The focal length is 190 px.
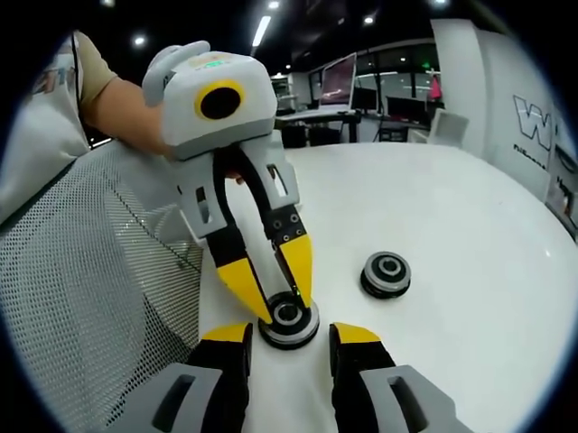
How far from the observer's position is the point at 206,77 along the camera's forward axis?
0.238 ft

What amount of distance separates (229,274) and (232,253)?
1.3 centimetres

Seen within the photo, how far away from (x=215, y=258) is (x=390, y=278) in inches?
5.03

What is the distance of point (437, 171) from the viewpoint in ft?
1.202

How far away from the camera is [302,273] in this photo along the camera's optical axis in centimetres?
11.8

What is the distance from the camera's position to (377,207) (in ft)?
0.814

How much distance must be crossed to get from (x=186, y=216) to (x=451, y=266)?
245 millimetres

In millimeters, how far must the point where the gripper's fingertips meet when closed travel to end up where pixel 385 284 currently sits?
71

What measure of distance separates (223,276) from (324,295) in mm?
85

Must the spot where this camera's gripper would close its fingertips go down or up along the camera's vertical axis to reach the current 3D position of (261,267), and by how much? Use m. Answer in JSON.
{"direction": "up", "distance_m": 0.024}

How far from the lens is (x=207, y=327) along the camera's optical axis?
13.0 cm

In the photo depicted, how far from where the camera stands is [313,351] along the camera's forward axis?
11.2cm

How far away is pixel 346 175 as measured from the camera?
1.148 feet

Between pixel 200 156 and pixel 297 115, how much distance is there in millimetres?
662

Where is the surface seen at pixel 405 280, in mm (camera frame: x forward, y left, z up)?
(129, -92, -41)

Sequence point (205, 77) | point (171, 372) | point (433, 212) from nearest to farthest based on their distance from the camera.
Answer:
point (171, 372) → point (205, 77) → point (433, 212)

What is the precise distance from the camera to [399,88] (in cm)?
241.4

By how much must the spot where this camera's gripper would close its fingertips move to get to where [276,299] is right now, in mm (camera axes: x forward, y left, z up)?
(5, 14, 11)

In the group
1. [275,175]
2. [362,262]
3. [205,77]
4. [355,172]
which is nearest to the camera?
[205,77]

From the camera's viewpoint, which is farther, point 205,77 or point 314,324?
point 314,324

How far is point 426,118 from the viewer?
1.558 meters

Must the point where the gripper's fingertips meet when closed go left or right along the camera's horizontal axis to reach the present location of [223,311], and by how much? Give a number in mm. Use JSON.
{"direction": "left", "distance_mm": 61}

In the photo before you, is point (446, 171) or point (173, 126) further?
point (446, 171)

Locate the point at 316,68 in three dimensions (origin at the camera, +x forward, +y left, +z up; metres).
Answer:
(3.579, -0.651, 4.148)

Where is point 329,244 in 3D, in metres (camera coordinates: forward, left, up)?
(0.199, -0.040, -0.016)

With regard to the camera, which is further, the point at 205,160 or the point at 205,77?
the point at 205,160

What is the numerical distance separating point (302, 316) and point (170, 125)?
14.7cm
